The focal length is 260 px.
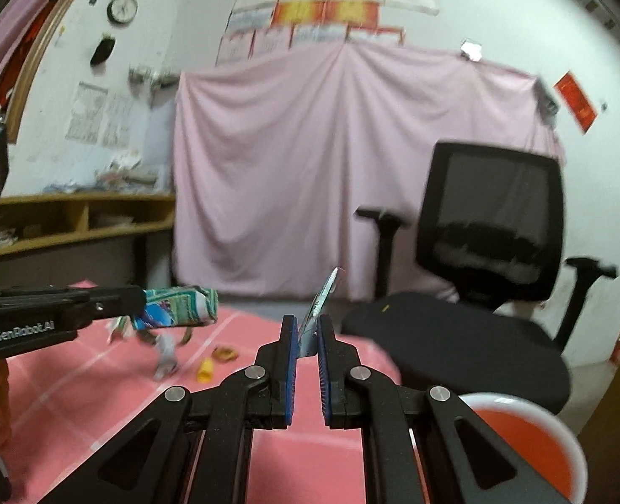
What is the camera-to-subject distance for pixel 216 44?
3.301ft

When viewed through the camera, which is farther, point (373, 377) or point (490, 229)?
point (490, 229)

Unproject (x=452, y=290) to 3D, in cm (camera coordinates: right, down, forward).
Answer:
(57.7, 15.4, 93.2)

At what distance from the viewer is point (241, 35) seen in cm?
97.8

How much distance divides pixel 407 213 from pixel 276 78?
820 mm

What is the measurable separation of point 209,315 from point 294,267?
91.1 cm

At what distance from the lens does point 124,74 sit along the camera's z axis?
85.0 cm

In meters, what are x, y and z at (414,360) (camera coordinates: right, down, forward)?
(0.168, 0.172, 0.365)

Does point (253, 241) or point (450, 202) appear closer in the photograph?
point (450, 202)

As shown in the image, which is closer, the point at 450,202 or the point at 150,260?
the point at 450,202

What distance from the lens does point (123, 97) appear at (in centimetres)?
90.3

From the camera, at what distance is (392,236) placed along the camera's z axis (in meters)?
0.632

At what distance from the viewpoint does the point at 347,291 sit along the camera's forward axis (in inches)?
38.62

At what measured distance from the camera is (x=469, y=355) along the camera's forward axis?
0.366 m

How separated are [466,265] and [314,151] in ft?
2.328

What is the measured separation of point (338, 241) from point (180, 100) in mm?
1035

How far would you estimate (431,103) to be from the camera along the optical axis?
876 mm
